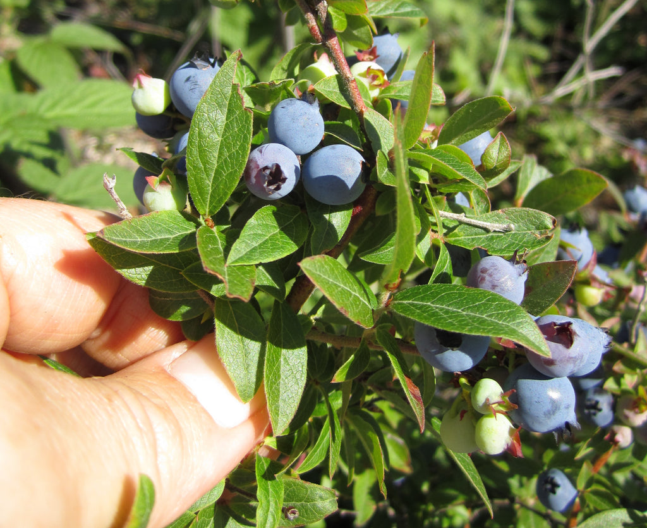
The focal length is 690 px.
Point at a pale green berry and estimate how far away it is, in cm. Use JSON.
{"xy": [458, 429], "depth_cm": 11.5}
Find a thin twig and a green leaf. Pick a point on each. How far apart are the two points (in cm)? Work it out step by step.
Thin twig: pixel (477, 222), depth ≈ 11.8 cm
Green leaf: pixel (402, 218), depth ≈ 9.4 cm
Gap across the image ≈ 1.6 cm
Depth gap = 11.8 - 9.4 = 2.4 cm
Straight-line distance = √(gap across the image² + depth gap²) = √(1.6² + 2.4²) = 2.9 cm
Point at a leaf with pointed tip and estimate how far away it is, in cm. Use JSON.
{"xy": [218, 140], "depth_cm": 11.1}
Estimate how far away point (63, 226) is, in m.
0.145
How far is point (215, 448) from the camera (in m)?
0.130
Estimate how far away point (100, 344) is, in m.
0.160
